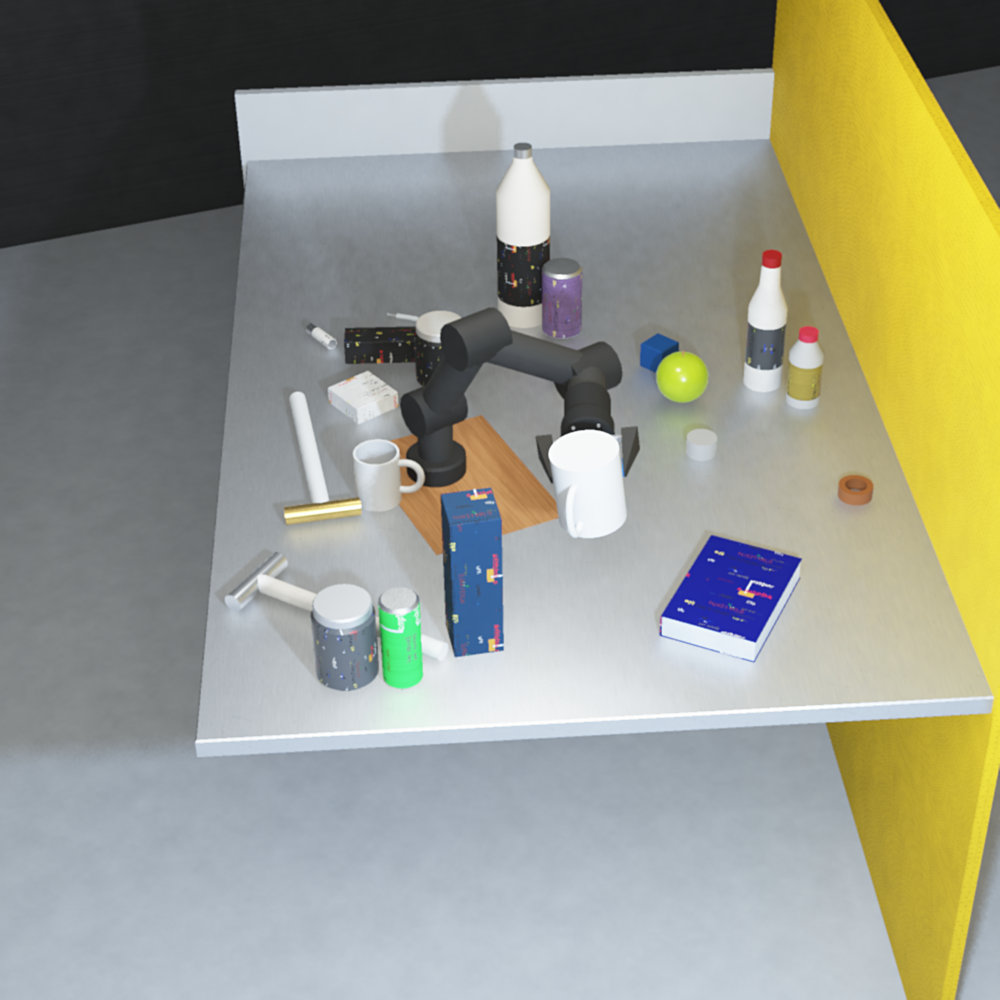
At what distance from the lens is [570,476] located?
8.128ft

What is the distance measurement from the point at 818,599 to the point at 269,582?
2.473 feet

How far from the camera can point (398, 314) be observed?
3.264m

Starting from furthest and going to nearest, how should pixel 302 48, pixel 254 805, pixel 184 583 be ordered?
pixel 302 48, pixel 184 583, pixel 254 805

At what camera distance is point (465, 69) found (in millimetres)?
5228

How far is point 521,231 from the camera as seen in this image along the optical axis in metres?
3.131

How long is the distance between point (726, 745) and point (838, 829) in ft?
0.894

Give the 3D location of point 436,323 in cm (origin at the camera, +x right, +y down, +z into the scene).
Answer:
(-10.0, -27.8, 304.9)

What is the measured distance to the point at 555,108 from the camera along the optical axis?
3733mm

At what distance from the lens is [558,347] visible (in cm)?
270.3

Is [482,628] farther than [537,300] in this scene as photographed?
No

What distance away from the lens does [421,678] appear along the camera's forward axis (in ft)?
8.274

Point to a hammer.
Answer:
[314,475]

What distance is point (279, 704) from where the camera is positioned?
2497 millimetres

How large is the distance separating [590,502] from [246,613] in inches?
20.08

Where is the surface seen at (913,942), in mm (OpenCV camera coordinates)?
(635, 680, 2972)

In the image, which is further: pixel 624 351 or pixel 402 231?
pixel 402 231

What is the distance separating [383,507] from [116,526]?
54.65 inches
